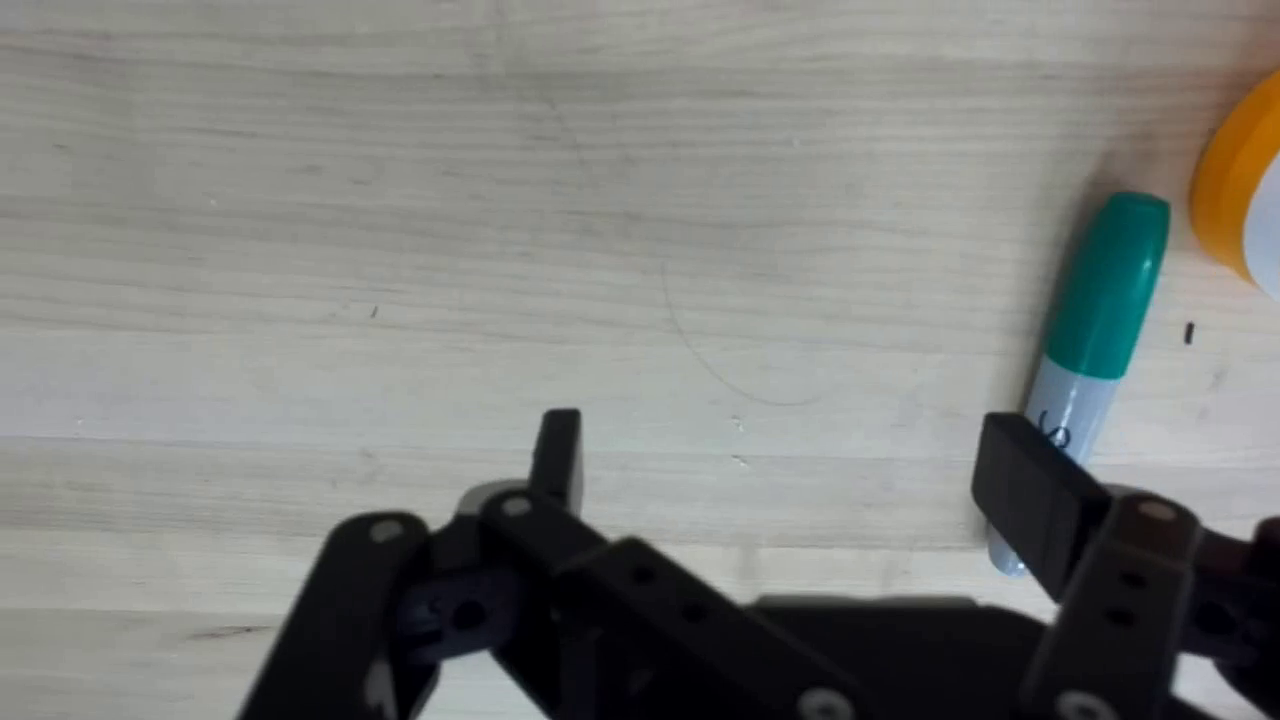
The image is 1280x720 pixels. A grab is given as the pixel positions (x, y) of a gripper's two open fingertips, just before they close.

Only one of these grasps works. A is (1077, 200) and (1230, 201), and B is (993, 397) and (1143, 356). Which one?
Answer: B

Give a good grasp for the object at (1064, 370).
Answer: [[1013, 316], [1152, 318]]

